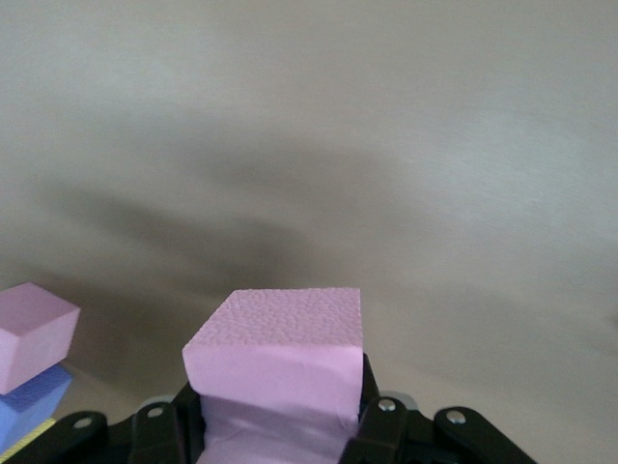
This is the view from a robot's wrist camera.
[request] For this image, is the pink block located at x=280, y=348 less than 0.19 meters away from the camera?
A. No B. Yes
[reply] B.
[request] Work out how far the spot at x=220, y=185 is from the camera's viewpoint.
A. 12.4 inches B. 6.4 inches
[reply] A.
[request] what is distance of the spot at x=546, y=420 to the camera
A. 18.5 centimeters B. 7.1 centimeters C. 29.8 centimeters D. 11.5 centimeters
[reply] C.
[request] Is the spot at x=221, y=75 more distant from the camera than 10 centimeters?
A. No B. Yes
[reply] B.
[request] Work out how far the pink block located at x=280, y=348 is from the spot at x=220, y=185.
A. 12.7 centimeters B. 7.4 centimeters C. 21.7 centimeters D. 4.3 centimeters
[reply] C.
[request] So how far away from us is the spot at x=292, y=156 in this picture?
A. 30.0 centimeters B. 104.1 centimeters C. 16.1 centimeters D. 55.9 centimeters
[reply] A.
